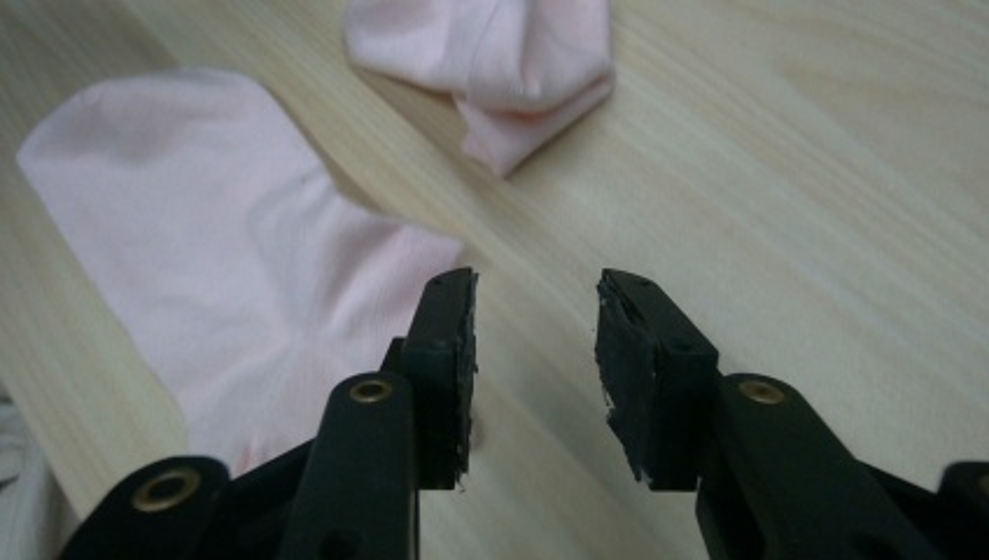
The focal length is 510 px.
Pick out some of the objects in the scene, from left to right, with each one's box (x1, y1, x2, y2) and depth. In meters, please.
- pink sock: [19, 70, 460, 474], 0.154 m
- pink sock: [345, 0, 613, 175], 0.120 m

